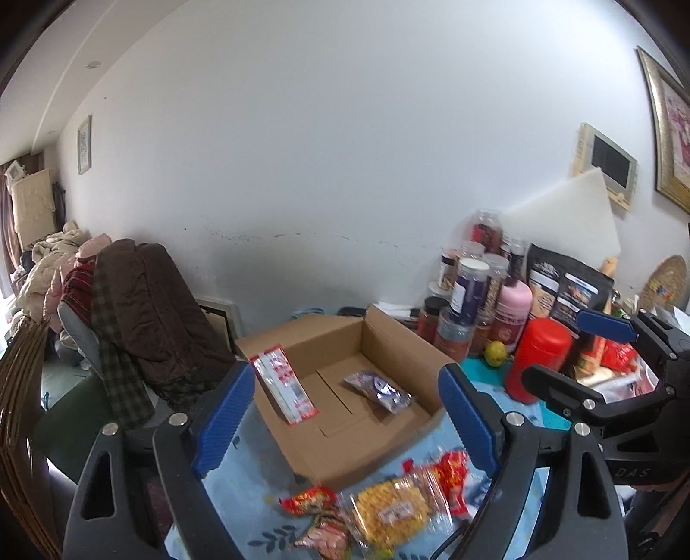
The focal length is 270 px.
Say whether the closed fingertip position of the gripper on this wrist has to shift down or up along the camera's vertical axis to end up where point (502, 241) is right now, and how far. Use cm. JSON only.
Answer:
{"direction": "up", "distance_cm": 14.5}

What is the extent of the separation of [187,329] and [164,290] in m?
0.16

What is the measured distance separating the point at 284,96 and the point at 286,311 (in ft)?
2.20

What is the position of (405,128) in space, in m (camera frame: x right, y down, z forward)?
(0.143, -0.382, 0.522)

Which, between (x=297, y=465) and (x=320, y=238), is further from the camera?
(x=320, y=238)

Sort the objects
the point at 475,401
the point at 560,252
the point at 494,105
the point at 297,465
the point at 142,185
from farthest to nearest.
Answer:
1. the point at 142,185
2. the point at 560,252
3. the point at 494,105
4. the point at 297,465
5. the point at 475,401

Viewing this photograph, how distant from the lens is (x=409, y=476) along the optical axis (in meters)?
0.26

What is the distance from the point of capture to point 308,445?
1.173 ft

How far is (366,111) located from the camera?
52.9cm

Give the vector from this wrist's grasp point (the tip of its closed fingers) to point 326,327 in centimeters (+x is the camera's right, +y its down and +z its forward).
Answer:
(-3.4, 3.4, 37.1)

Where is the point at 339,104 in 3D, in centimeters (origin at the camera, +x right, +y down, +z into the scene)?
(-1.2, -46.4, 53.8)

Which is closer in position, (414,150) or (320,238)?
(414,150)

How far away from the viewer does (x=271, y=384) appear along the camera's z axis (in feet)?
1.31

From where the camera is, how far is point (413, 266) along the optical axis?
668mm

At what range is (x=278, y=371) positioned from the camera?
41.2 centimetres

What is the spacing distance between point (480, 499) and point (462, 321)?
1.059 feet

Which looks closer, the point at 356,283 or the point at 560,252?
the point at 560,252

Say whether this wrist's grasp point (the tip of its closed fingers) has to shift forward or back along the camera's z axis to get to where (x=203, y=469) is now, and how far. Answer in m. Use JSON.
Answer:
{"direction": "back", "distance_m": 0.075}

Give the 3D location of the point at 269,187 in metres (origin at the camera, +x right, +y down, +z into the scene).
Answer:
(-0.212, -0.297, 0.694)

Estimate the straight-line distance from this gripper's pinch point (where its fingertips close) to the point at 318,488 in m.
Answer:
0.23

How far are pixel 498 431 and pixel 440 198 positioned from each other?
23.68 inches

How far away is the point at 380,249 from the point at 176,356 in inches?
27.49

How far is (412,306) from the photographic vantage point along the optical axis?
0.70m

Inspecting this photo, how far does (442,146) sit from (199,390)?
0.99 m

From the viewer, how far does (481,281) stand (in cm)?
42.6

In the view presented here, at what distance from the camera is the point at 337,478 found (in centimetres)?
24.8

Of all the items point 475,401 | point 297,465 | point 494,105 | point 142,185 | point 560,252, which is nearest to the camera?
point 475,401
